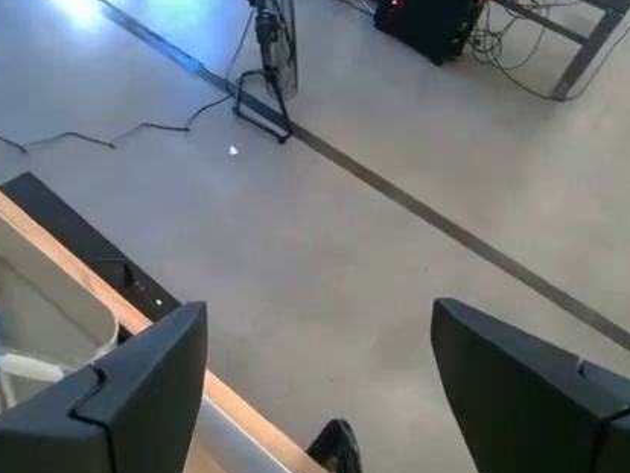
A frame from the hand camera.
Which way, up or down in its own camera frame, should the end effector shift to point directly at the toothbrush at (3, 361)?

down

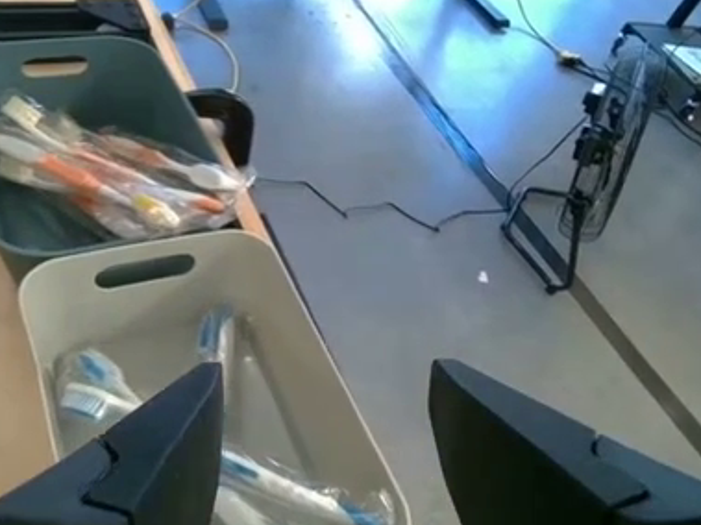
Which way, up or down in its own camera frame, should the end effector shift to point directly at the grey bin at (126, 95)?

up

